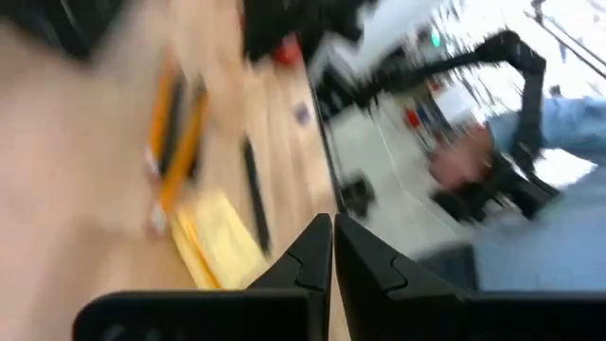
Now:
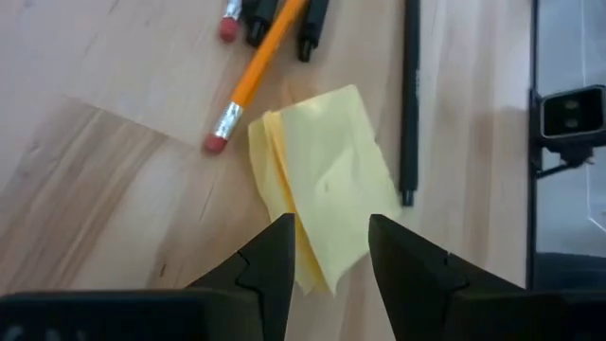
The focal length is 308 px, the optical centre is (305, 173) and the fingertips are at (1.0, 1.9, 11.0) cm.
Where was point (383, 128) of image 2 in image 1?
[244, 212]
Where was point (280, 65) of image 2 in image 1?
[181, 190]
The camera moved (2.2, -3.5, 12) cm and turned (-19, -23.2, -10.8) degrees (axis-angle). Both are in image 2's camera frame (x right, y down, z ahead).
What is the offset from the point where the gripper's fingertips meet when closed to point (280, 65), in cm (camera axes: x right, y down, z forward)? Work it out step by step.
Same point in image 1: (181, 190)
Lens distortion: small
With the camera's turn undone = (181, 190) rotated by (19, 23.2, 10.8) degrees = (319, 76)
Shift in x = 319 - 280 = 39 px
Pixels from centre = 319 - 305 = 14 px
Depth = (focal length * move right - pixels from centre * move ahead) / shift = (308 * 2.2 - 14 * 12) / 39 = (677.6 - 168) / 39 = 509.6 / 39 = 13.1 cm
Right of the camera = (x - centre x) * depth / focal length = (280 - 305) * 13.1 / 308 = -1.1 cm
Down from the camera = (y - centre y) * depth / focal length = (65 - 173) * 13.1 / 308 = -4.6 cm
From the fingertips = (right, down, depth) - fingertips = (-1.1, -4.6, 13.1) - (1.0, 1.9, 11.0) = (-2.1, -6.5, 2.1) cm
Between the fingers? no
